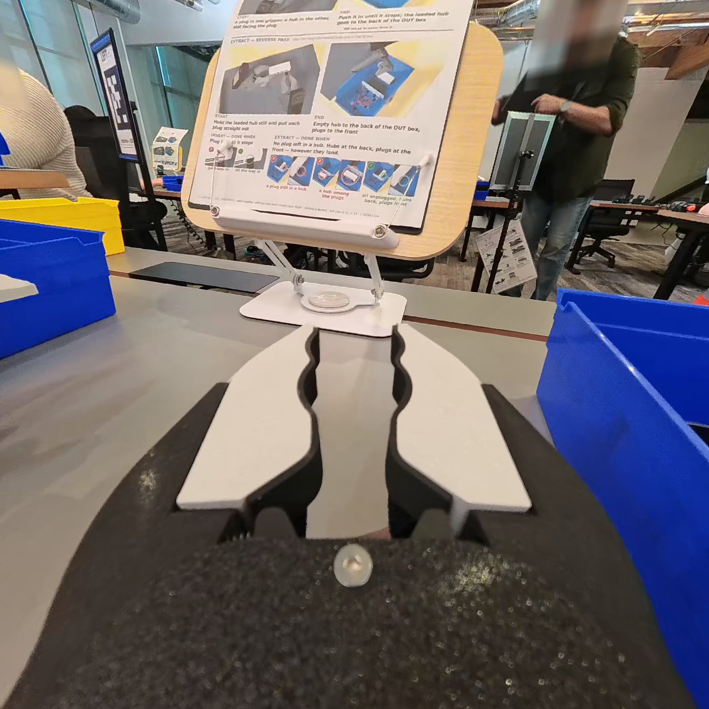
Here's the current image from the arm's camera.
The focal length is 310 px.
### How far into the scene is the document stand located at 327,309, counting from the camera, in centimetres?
Depth: 44.4 cm.

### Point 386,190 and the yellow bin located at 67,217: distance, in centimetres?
61.0 cm

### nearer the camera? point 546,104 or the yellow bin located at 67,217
The yellow bin located at 67,217 is closer.

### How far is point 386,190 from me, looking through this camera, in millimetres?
Estimated at 313 mm.

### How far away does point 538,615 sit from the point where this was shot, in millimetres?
44 mm from the camera.

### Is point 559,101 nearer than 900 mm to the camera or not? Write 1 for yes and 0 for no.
0

